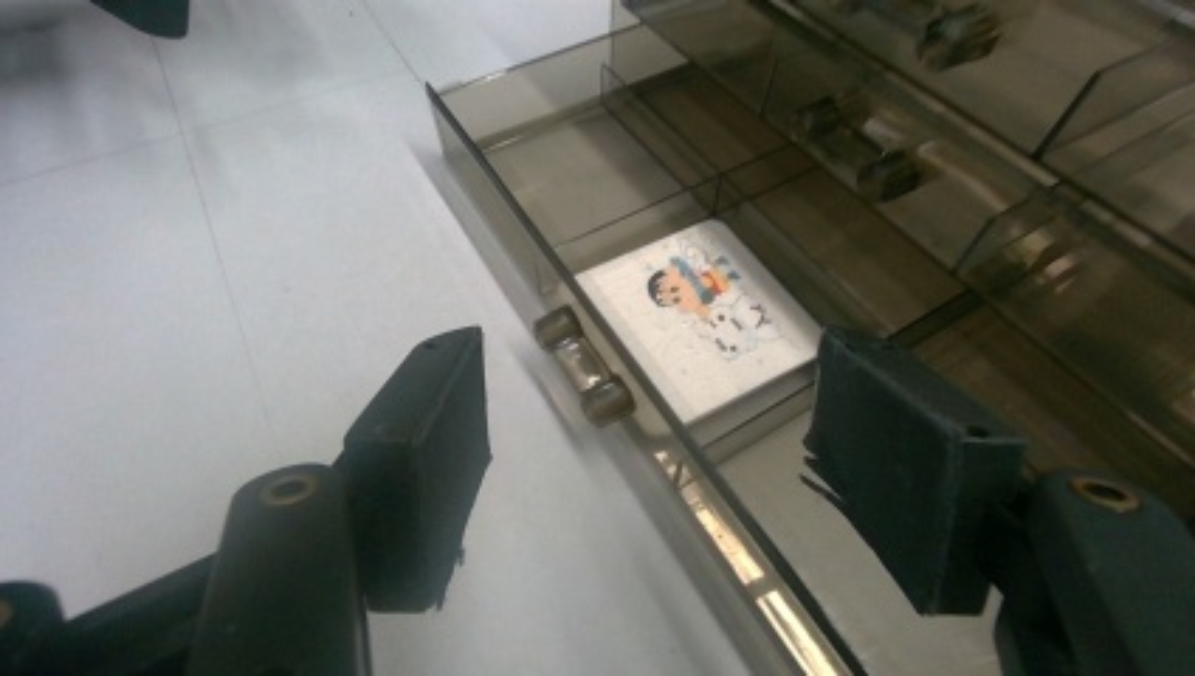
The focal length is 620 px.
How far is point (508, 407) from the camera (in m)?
0.167
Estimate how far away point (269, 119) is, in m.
0.239
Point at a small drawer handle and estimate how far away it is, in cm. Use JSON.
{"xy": [607, 401], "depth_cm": 14.9}
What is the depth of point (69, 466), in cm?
15.5
